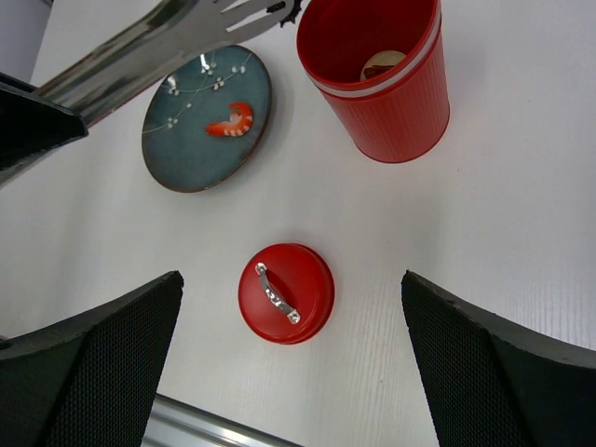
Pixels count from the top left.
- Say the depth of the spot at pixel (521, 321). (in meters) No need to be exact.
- About 0.31 m from the camera.
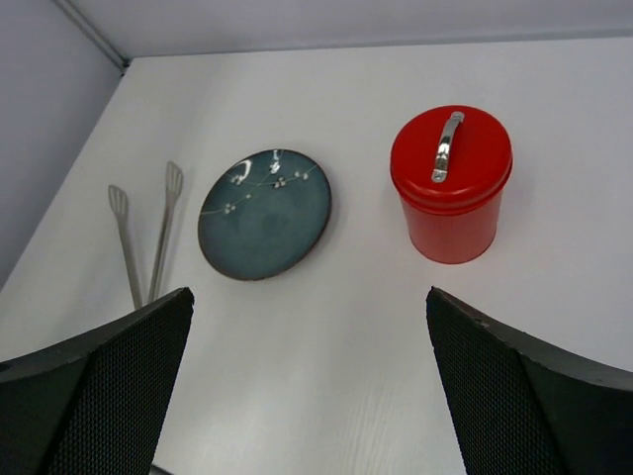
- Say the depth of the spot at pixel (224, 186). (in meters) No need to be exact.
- About 0.61 m from the camera.
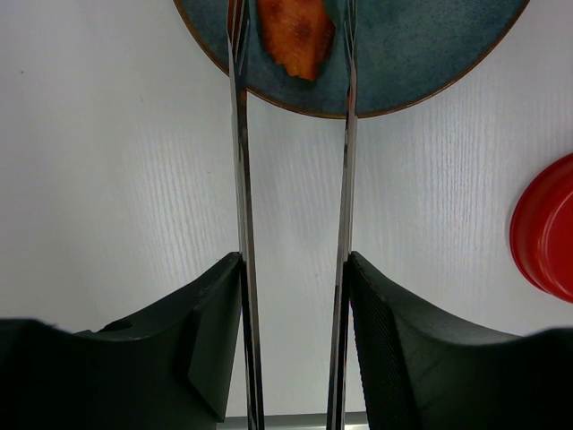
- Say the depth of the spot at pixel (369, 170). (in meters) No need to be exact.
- About 0.24 m from the camera.
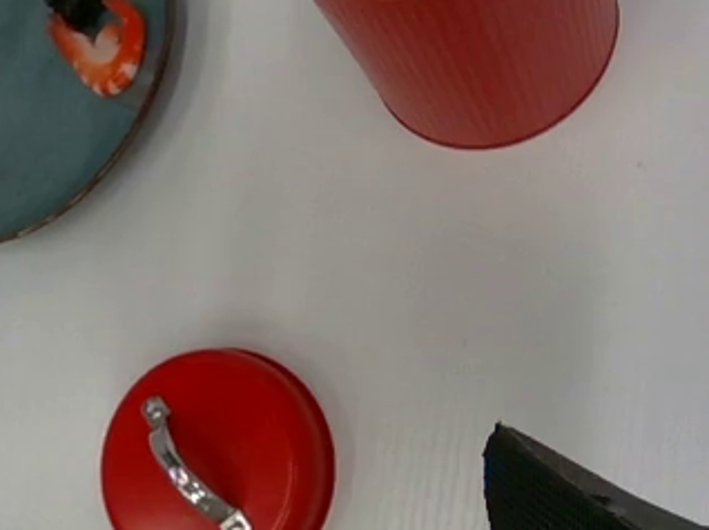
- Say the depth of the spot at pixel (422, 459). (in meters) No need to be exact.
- About 0.36 m from the camera.
